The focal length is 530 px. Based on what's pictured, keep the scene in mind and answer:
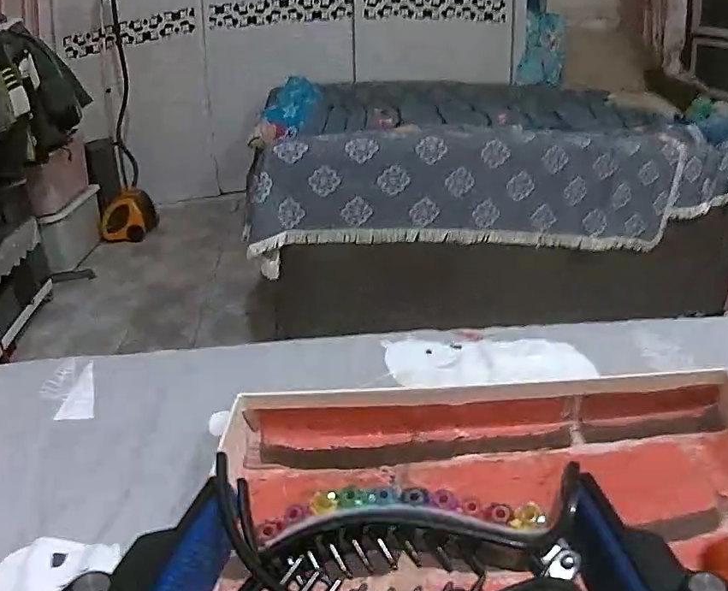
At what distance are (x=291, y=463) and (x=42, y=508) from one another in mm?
164

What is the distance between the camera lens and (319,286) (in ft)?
4.827

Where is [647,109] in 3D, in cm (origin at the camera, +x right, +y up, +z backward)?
(159.5, 110.6, -257.8)

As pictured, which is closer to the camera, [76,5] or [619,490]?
[619,490]

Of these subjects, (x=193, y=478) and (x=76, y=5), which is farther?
(x=76, y=5)

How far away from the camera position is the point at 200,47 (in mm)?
2926

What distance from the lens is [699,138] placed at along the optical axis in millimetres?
1815

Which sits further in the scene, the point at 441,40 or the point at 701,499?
the point at 441,40

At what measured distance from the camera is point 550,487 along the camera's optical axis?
10.66 inches

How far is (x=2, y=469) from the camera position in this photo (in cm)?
28.6

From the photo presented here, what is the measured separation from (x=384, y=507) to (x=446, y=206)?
1.364 meters

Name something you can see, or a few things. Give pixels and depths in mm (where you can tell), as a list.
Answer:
- jewelry box (652, 475): 268 mm
- hair clip (405, 569)

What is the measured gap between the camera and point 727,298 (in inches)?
66.04

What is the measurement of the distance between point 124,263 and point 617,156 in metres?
2.305

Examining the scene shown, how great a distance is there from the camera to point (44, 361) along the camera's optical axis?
403 mm

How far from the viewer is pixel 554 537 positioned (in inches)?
3.64

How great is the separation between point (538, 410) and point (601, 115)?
2672 millimetres

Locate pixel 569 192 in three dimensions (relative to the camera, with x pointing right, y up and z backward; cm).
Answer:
(59.1, 31.0, -143.4)
